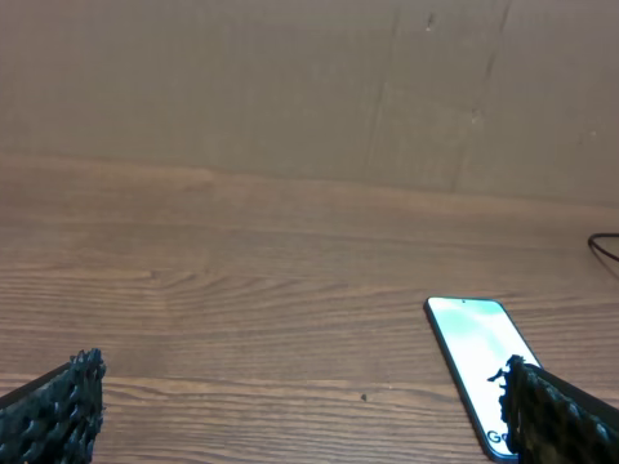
### Point (209,270) is how far from the camera?
(A) 40 centimetres
(B) 19 centimetres
(A) 40 centimetres

### Taking depth into account, what's the distance between point (227,348) and point (155,308)?
(A) 8 centimetres
(B) 14 centimetres
(C) 26 centimetres
(A) 8 centimetres

### I'd like to know which is nearer the camera: point (155,308) or point (512,98).
(A) point (155,308)
(B) point (512,98)
(A) point (155,308)

